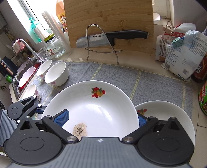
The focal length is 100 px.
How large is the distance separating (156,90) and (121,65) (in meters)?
0.145

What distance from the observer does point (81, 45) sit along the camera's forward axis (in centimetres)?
36.4

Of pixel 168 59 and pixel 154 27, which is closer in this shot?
pixel 168 59

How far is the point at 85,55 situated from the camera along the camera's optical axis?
431 mm

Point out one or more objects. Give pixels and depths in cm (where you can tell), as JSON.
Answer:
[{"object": "knife", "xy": [111, 37], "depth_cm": 26.2}, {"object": "white plate", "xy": [98, 113], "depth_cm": 14.7}, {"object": "cutting board", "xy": [110, 16], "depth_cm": 23.6}, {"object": "wire stand", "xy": [89, 42]}, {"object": "grey checked cloth", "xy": [148, 82], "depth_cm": 24.4}]

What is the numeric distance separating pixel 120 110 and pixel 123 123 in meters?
0.019

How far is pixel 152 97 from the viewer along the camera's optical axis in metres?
0.218

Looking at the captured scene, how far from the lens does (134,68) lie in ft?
0.941

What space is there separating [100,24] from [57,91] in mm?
296

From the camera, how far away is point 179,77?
8.27 inches

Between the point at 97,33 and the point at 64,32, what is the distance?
1.012 feet

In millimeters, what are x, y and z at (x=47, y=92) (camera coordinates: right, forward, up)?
(-231, 374, -20)

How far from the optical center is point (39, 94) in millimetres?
349

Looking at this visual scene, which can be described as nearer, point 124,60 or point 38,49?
point 124,60

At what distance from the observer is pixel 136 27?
21.4cm

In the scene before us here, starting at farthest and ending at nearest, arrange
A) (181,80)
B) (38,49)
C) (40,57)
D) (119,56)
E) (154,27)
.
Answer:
(38,49) → (40,57) → (119,56) → (154,27) → (181,80)

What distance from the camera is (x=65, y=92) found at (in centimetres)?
16.3

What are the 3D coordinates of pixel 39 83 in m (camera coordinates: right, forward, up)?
(-0.330, 0.450, 0.028)
